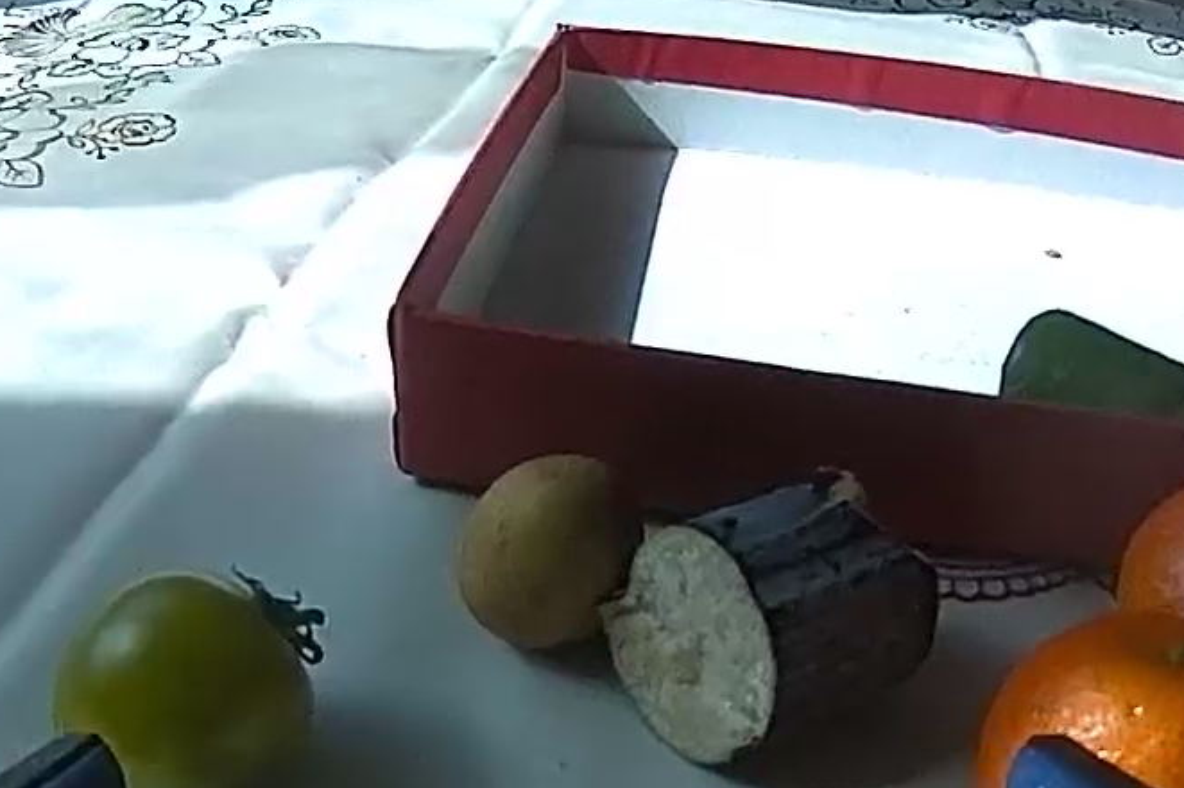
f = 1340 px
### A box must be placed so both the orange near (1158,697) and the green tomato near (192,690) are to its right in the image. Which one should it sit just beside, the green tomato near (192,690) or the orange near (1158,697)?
The green tomato

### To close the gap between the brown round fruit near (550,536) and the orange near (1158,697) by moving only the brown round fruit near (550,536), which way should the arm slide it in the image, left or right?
Right

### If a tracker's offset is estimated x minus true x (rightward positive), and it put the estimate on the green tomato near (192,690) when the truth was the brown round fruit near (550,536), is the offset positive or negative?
Negative

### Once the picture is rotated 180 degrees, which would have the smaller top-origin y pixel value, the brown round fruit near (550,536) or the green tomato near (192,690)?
The green tomato

